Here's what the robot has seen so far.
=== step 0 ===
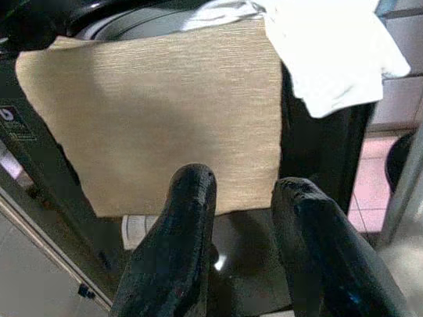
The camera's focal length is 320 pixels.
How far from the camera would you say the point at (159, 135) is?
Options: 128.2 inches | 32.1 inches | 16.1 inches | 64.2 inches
16.1 inches
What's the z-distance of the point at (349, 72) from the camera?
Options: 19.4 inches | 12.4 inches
12.4 inches
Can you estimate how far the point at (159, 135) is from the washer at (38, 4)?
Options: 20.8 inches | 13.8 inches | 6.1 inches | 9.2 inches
13.8 inches
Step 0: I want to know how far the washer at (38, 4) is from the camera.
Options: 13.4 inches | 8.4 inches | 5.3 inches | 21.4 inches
21.4 inches
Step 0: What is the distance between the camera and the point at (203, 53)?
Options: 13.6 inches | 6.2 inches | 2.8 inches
13.6 inches
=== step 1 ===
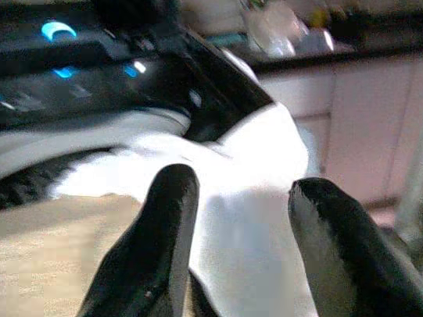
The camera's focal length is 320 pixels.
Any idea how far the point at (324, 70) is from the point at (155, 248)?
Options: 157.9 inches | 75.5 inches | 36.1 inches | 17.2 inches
36.1 inches
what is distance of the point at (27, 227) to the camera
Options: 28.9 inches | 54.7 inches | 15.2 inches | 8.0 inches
8.0 inches
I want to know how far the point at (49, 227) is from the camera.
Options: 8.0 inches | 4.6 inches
8.0 inches
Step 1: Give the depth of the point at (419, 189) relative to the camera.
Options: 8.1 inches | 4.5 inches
8.1 inches
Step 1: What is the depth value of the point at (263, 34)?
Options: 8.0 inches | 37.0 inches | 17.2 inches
37.0 inches
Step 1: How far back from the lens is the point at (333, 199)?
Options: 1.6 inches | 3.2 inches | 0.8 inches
3.2 inches
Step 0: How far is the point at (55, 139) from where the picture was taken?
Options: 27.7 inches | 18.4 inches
18.4 inches
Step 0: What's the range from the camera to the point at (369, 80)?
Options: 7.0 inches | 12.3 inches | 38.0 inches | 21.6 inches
12.3 inches
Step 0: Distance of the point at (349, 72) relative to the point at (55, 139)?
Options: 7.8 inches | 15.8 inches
15.8 inches
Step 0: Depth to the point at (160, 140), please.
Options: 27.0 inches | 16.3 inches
16.3 inches
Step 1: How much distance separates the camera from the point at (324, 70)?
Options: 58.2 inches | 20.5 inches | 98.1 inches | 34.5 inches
34.5 inches
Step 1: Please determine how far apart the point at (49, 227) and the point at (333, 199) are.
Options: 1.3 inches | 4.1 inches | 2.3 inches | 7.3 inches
7.3 inches
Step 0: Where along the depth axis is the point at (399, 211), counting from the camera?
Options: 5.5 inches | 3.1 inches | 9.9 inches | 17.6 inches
17.6 inches
